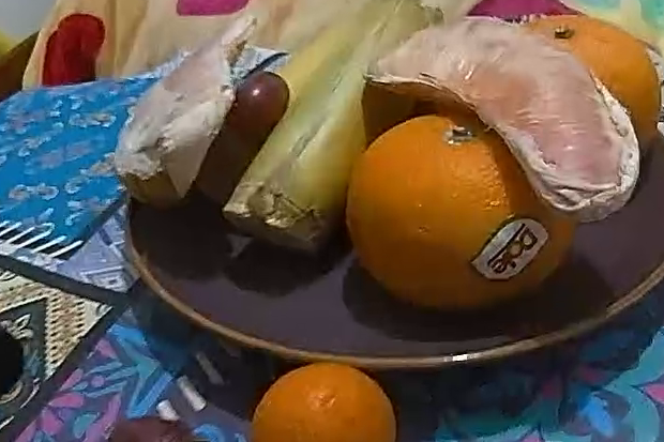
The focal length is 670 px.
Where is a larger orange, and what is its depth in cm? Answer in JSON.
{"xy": [451, 225], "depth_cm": 15.6}
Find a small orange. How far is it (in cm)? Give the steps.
Position in the image: (320, 423)
Edges: (251, 437), (395, 437)
Apparent size = 395 - 251 = 144 px
Actual size ≈ 3.1 cm
Distance = focal length · actual size / apparent size = 670 · 3.1 / 144 = 14.4 cm
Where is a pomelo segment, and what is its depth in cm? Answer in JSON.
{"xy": [528, 90], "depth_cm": 15.9}
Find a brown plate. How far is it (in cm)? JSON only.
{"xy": [267, 298], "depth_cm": 19.4}
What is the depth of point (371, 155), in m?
0.177
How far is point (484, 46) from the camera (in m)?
0.178
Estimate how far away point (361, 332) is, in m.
0.178
